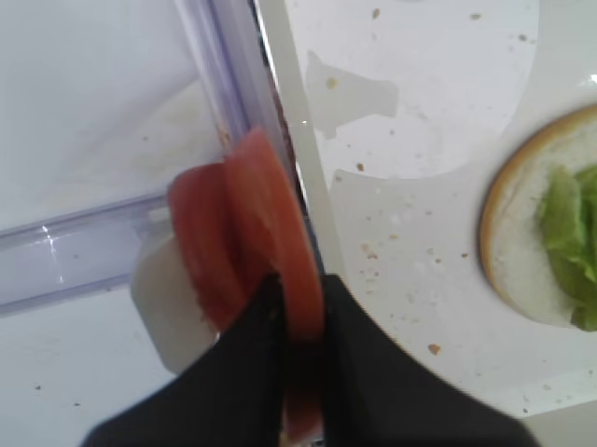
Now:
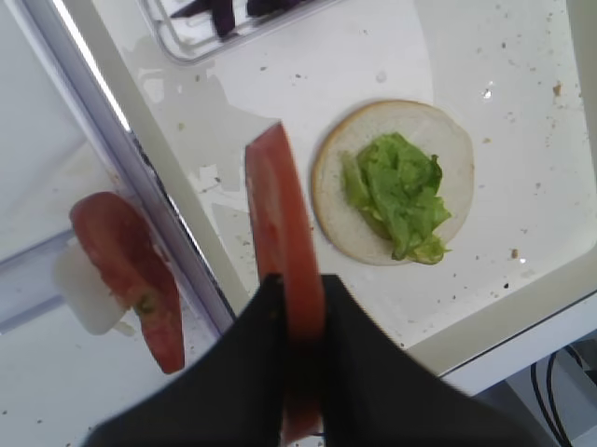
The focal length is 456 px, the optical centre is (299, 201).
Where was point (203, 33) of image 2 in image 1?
out of view
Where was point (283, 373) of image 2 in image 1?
on the gripper
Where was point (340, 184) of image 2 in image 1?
[535, 211]
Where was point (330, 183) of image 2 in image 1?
[521, 206]
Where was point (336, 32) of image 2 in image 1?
out of view
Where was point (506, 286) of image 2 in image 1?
out of view
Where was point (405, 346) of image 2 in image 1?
[528, 414]
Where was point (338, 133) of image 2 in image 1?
[557, 137]
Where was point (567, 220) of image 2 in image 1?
out of view
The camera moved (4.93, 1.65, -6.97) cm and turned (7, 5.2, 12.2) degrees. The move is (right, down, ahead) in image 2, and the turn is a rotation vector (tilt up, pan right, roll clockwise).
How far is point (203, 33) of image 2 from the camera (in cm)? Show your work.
Same point in image 1: out of view, so can't triangulate
Depth by eye ≈ 21.8 cm
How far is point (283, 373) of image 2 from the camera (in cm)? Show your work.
Same point in image 1: it moves with the camera, so can't triangulate
Depth by eye ≈ 9.8 cm
